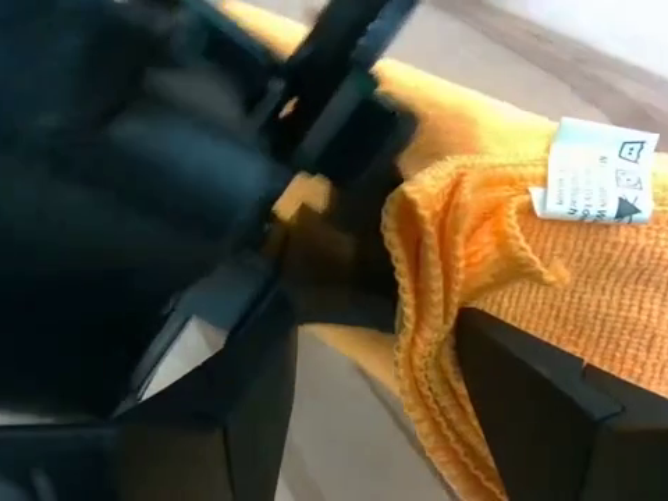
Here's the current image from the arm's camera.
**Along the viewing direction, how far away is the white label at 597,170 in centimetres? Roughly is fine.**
The camera is separated from the white label at 597,170 by 11 cm.

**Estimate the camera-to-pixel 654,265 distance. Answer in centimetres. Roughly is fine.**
Seen from the camera, pixel 654,265 lies at a depth of 11 cm.

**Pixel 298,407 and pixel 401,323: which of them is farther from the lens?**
From the camera's viewpoint, the farther of pixel 298,407 and pixel 401,323 is pixel 298,407.

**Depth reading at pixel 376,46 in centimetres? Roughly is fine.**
Pixel 376,46 sits 10 cm from the camera.

